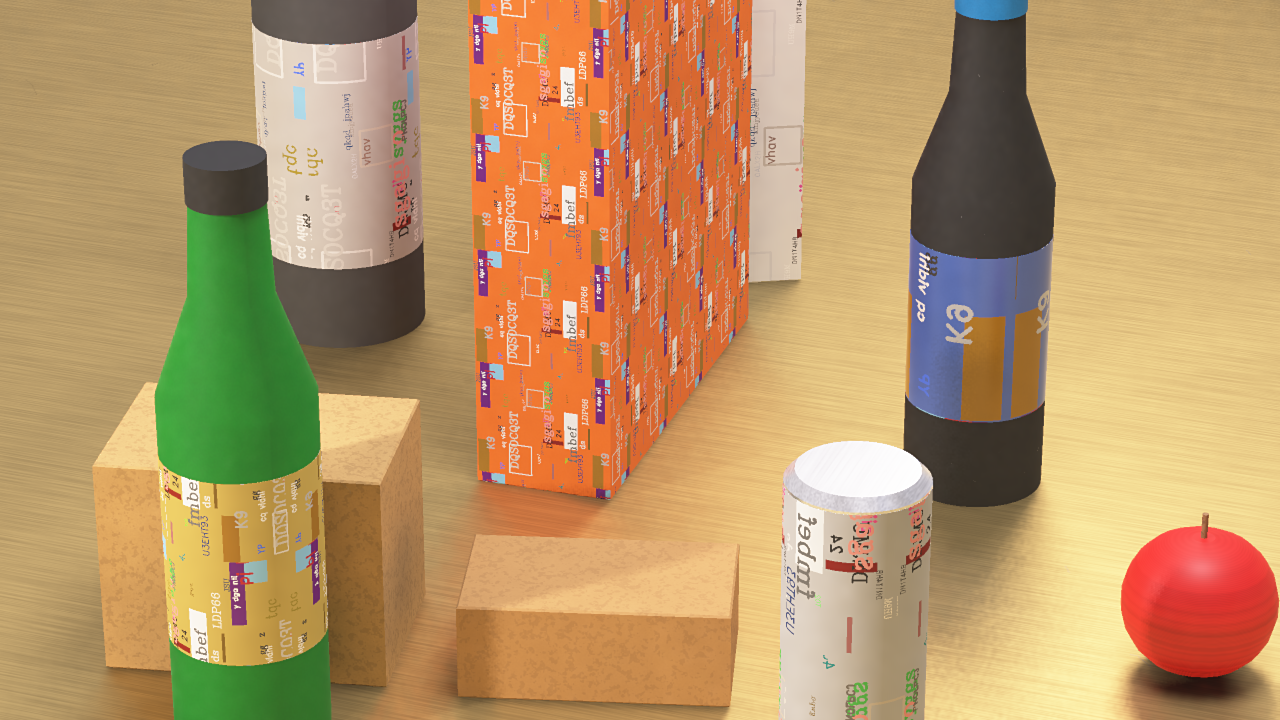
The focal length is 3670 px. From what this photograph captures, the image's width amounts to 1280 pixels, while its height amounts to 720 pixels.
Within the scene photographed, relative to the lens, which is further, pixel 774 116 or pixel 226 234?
pixel 774 116

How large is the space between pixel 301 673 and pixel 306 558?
47 millimetres

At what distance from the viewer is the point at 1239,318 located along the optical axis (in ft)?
5.73

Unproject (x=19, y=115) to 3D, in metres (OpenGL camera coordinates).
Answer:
(-0.337, 0.133, -1.995)

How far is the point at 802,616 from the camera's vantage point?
51.26 inches

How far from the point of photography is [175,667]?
137.9 cm

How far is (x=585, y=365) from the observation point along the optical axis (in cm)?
154.9

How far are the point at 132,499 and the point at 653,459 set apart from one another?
0.28 meters

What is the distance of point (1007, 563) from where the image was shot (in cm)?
152.0

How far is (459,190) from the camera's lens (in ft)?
6.22

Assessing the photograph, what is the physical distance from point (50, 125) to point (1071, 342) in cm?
59.4

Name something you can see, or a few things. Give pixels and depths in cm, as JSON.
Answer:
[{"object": "bottle", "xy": [240, 467], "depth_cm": 132.6}]

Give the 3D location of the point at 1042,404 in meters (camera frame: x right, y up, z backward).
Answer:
(0.172, -0.019, -1.568)

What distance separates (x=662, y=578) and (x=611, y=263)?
16.5 cm

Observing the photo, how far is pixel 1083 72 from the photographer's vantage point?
2.06 meters

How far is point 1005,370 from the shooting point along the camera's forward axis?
1.54m

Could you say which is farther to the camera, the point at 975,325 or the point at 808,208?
the point at 808,208
